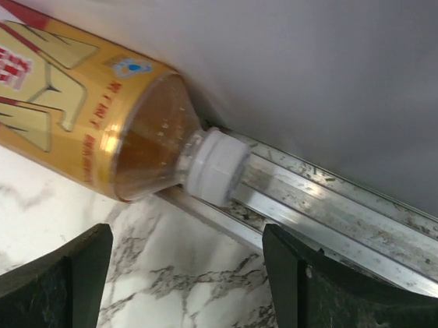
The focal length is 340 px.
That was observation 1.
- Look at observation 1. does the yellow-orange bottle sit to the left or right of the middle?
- Left.
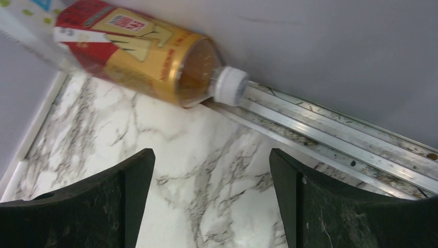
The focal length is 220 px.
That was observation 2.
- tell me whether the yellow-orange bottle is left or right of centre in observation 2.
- Left.
